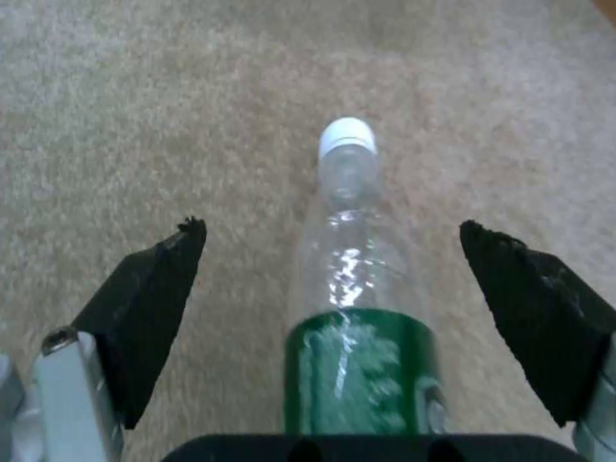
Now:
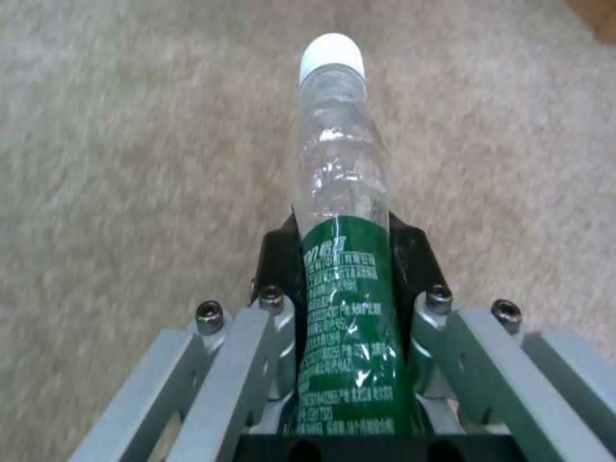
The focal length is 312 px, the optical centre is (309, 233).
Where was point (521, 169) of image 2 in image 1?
[547, 185]
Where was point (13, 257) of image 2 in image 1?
[77, 234]
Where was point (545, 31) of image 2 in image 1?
[580, 42]
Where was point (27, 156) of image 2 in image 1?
[85, 139]
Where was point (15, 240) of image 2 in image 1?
[77, 219]
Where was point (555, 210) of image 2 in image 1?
[579, 229]
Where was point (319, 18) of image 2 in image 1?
[354, 17]
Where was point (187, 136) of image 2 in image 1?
[228, 129]
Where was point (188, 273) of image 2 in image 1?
[230, 262]
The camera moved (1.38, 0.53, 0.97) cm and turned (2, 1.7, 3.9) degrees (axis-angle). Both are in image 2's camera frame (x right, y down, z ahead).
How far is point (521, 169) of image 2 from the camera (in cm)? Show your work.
In image 1: (547, 185)
Lens distortion: small, but non-square pixels can throw off triangulation
Depth ≈ 24.2 cm
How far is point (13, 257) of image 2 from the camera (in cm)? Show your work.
In image 1: (77, 234)
Lens distortion: small
Corrected for the turn = (77, 234) rotated by (-2, -1.7, -3.9) degrees = (63, 262)
Disparity in x = 63 − 13 = 50 px
Pixels from centre = 63 − 309 = -246 px
Depth = (focal length × move right − pixels from centre × move ahead) / disparity = (312 × 1.38 − (-246) × 0.97) / 50 = (430.56 − (-238.62)) / 50 = 669.18 / 50 = 13.4 cm
